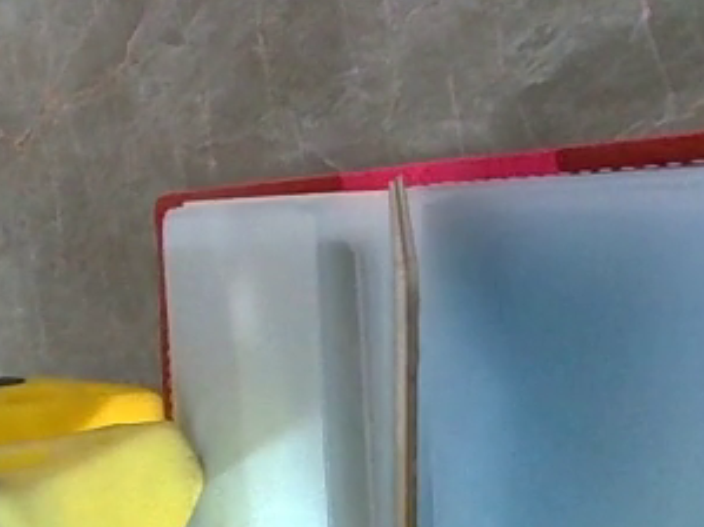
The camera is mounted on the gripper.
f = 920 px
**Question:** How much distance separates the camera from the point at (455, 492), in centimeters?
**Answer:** 11.8 cm from the camera.

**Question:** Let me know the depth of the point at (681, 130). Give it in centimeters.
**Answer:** 10.0 cm from the camera.

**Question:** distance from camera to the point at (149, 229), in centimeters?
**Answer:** The camera is 20.2 cm from the point at (149, 229).

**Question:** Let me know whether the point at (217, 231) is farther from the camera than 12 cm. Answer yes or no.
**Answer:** Yes.

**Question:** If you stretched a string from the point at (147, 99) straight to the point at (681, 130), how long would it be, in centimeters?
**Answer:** About 13.0 cm.

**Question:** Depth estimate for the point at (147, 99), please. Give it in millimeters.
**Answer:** Approximately 201 mm.

